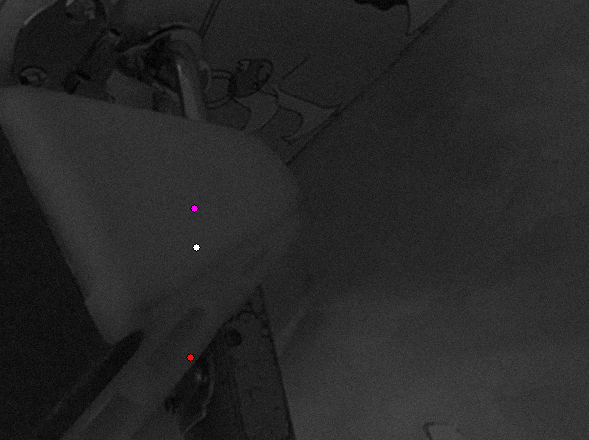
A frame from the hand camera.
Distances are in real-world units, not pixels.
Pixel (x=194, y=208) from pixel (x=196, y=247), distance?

~0.6 centimetres

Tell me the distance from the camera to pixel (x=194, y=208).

8.3 centimetres from the camera.

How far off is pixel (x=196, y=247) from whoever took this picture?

The depth is 7.9 centimetres.

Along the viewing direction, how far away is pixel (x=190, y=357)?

9.0 centimetres.

